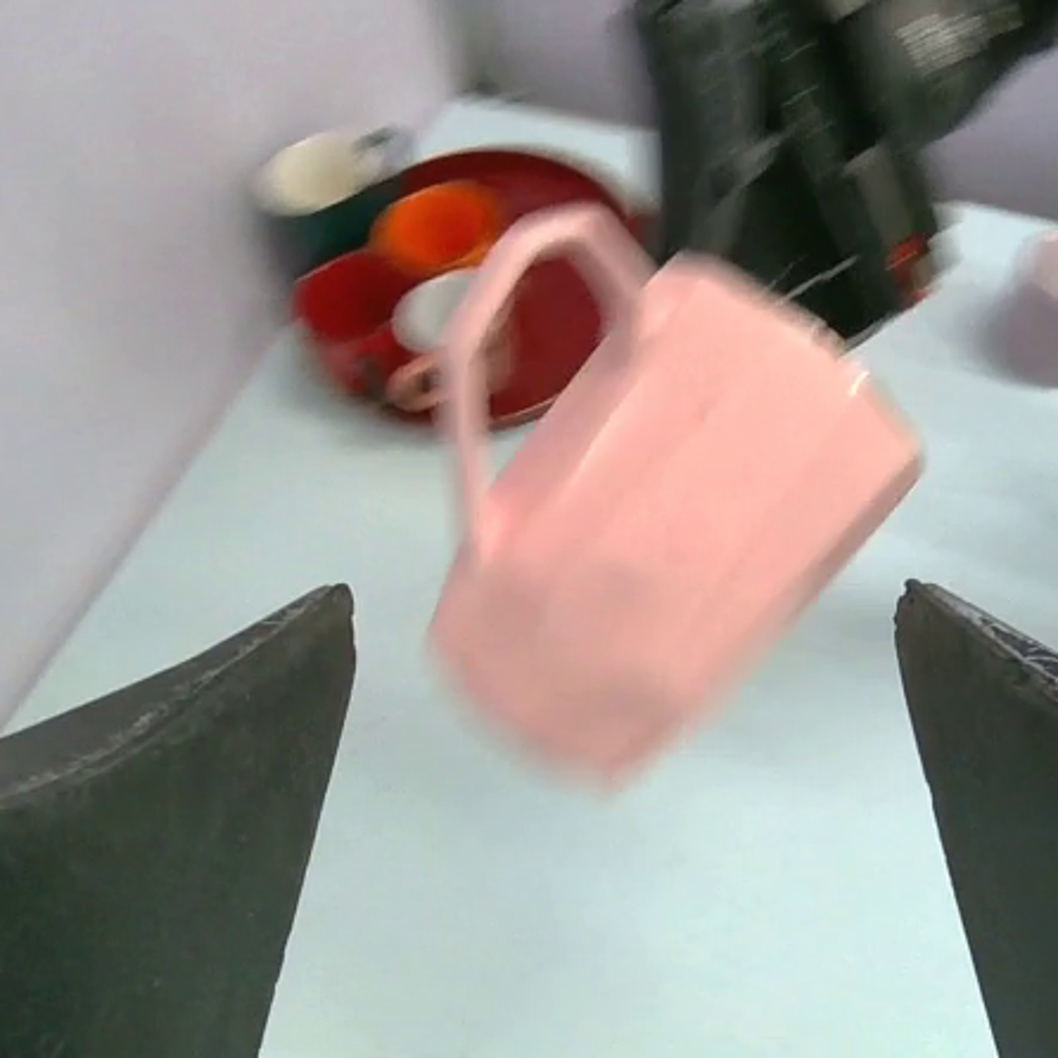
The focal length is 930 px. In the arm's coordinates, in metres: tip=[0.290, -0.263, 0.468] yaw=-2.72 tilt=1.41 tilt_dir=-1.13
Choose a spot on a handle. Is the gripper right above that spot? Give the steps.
Handle: at (606, 252)
Going straight down, the gripper lands at: (664, 724)
Offset right in the picture ≈ -0.006 m
Offset up in the picture ≈ 0.088 m
Picture right, in the arm's axes = (cos(yaw), sin(yaw)) = (cos(-2.72), sin(-2.72)) = (-0.912, -0.409)
Picture up, in the arm's axes = (-sin(yaw), cos(yaw)) = (0.409, -0.912)
Move = offset right · picture right + offset up · picture up = -0.006 · (-0.912, -0.409) + 0.088 · (0.409, -0.912) = (0.041, -0.078) m
New position = tip + move = (0.290, -0.263) + (0.041, -0.078) = (0.331, -0.341) m
Distance to move = √(0.041² + (-0.078)²) = 0.088 m
Lined up (within 0.02 m)? 0.088 ≥ 0.02, so no
